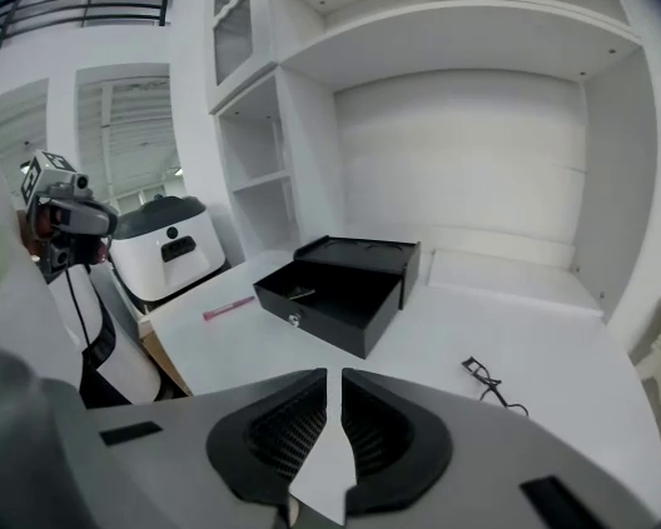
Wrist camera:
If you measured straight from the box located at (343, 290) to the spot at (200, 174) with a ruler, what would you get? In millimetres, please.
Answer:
1310 millimetres
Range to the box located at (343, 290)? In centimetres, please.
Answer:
36.9 centimetres
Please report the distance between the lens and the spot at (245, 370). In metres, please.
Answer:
0.228 metres
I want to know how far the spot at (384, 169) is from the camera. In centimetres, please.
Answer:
51.1 centimetres
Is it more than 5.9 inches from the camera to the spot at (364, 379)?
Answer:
nope
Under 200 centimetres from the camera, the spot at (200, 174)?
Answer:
yep
